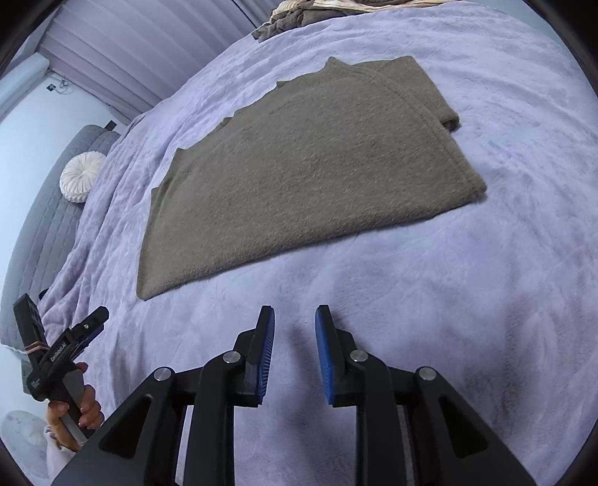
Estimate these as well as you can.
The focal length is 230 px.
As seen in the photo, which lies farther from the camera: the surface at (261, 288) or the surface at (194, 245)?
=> the surface at (194, 245)
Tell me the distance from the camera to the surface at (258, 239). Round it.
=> 18 centimeters
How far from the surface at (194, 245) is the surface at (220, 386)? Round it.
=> 20 centimeters
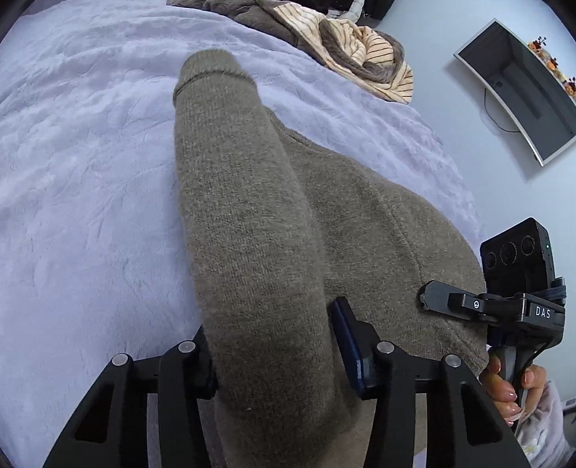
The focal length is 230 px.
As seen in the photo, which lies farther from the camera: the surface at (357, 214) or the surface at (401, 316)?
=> the surface at (357, 214)
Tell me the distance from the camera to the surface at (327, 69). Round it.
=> 32 centimeters
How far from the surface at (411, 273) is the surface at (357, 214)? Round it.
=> 6 centimeters
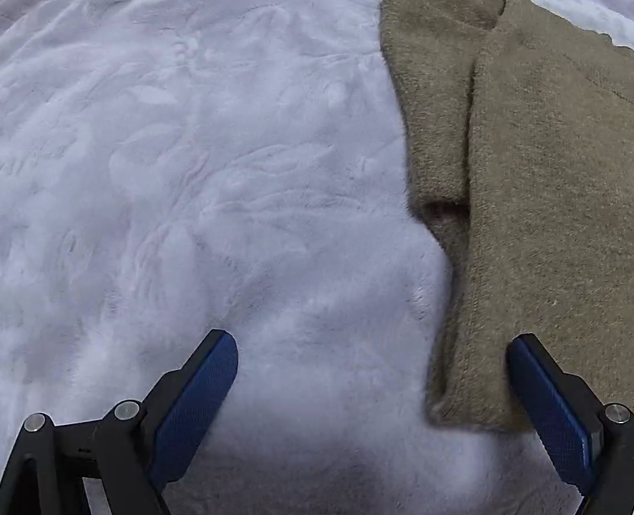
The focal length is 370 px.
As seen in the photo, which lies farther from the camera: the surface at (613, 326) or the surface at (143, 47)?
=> the surface at (143, 47)
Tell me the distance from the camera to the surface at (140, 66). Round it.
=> 16 centimeters
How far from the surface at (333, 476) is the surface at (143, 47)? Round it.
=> 22 centimeters
